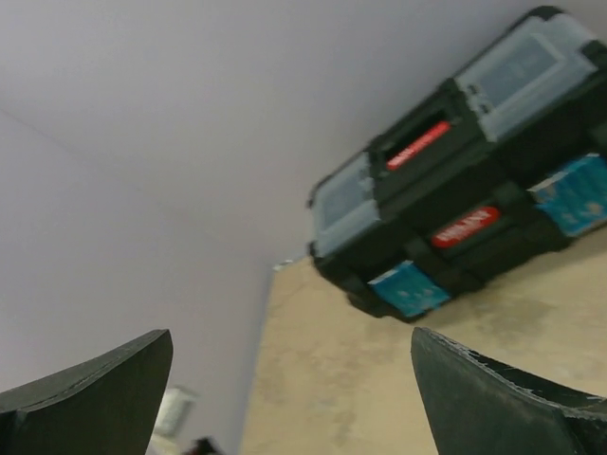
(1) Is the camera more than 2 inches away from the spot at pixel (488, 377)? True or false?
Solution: true
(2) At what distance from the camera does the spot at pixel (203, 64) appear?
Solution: 0.62 metres
